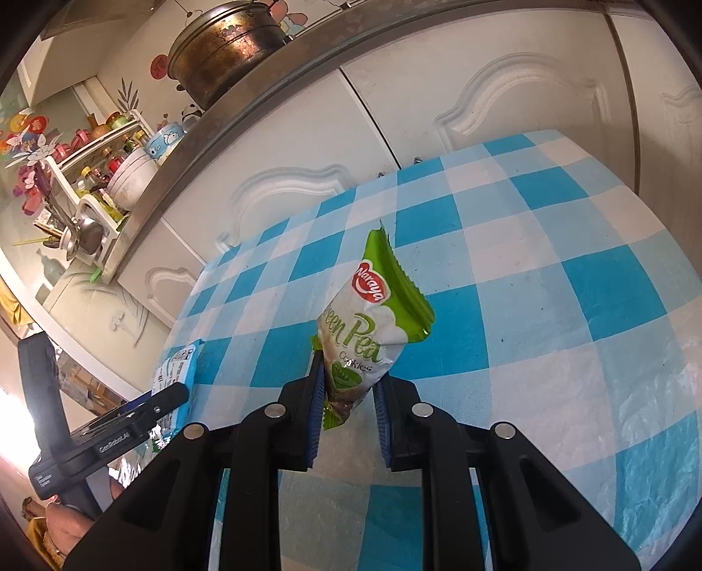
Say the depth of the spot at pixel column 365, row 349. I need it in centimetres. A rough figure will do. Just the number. 9
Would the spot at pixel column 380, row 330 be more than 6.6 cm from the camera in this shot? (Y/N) Y.
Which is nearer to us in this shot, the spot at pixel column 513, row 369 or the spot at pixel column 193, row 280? spot at pixel column 513, row 369
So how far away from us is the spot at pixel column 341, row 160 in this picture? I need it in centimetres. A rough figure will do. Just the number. 33
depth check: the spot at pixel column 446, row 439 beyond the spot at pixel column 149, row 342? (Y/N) N.
